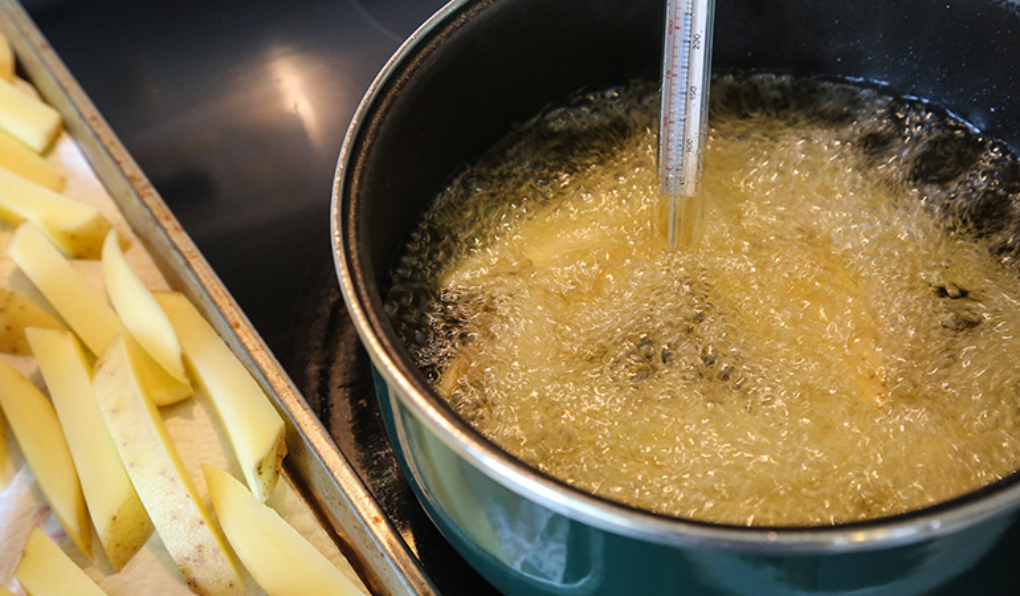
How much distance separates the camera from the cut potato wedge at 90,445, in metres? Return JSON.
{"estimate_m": 0.422}
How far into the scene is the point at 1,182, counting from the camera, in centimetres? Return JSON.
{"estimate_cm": 49.6}
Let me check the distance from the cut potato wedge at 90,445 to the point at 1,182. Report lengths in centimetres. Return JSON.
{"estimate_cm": 12.8}
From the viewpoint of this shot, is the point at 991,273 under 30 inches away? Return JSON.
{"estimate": true}
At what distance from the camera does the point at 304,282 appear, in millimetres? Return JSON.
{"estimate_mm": 468}
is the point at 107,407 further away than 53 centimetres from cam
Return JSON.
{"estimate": false}
